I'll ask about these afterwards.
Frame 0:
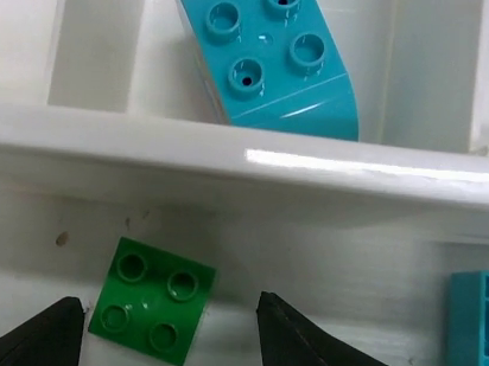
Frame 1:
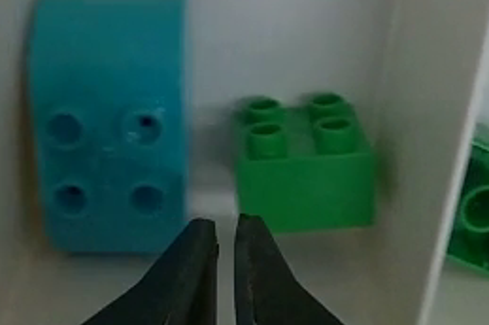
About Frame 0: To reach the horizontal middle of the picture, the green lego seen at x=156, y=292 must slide right.
